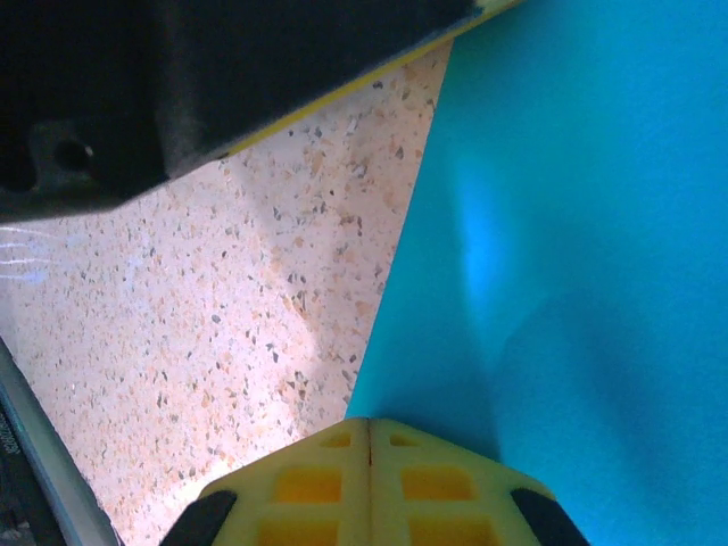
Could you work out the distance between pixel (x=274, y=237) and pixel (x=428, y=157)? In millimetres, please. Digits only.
50

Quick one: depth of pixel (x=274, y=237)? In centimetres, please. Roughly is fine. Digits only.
12

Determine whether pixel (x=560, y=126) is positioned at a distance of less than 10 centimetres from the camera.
Yep

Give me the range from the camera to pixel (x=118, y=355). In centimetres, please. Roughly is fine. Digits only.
18

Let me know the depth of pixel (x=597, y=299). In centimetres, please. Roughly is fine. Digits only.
7

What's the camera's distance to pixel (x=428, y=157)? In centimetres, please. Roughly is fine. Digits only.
9

